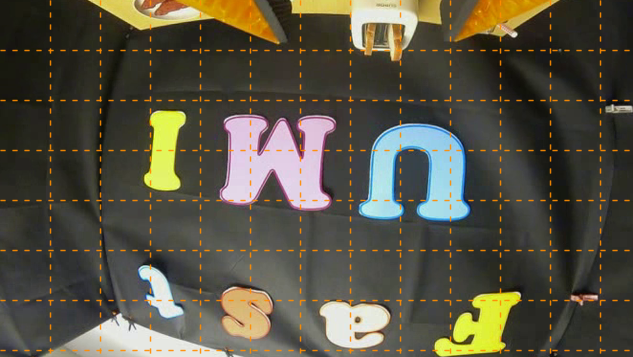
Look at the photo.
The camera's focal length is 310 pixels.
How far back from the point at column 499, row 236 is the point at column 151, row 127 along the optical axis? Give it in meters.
Approximately 0.189 m.
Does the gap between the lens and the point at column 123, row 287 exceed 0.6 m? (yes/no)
Yes.
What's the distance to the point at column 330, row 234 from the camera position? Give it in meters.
Approximately 0.898 m.
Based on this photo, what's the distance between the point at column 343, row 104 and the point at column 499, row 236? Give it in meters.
Approximately 0.633 m.
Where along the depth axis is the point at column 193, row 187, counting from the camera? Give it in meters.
Approximately 0.975 m.
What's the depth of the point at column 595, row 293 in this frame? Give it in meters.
Approximately 0.670 m.
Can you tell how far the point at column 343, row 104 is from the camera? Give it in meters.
Approximately 0.824 m.
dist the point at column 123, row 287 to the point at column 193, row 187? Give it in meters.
Approximately 0.774 m.
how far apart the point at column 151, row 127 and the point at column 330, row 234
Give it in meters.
Approximately 0.737 m.
